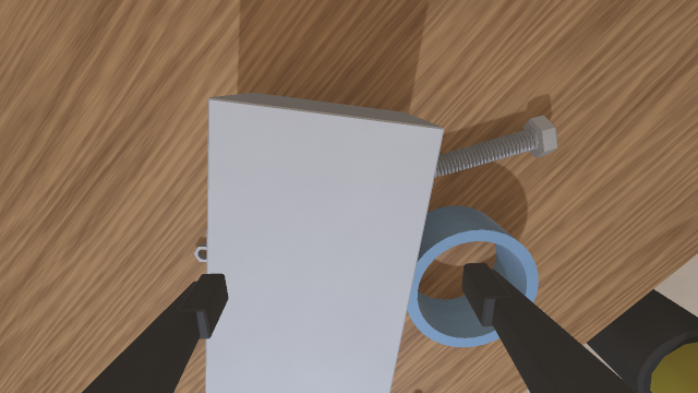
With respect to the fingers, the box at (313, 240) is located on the left.
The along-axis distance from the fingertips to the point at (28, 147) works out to 16.5 cm.
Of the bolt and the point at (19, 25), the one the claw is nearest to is the bolt.
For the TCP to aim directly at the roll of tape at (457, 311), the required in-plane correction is 9.2 cm to the right and 12.9 cm down.
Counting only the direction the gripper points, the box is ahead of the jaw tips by 7.2 cm.
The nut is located 20.9 cm from the end effector's fingertips.
